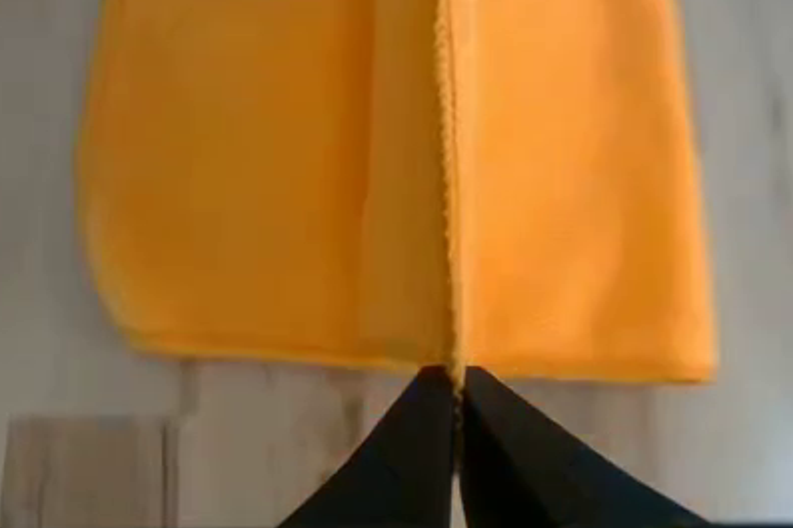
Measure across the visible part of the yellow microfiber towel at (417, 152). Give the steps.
True size ~ 19.5 cm
Edge pixels: (80, 152), (690, 152)
Size in pixels = 690 - 80 = 610 px
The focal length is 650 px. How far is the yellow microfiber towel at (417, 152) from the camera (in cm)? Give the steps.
Depth = focal length * true size / size in pixels = 650 * 19.5 / 610 = 20.8 cm
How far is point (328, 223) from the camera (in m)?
0.18
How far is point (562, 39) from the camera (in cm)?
22.7
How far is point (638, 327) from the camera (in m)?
0.20
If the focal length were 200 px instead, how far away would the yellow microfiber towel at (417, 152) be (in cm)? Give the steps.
Depth = focal length * true size / size in pixels = 200 * 19.5 / 610 = 6.4 cm
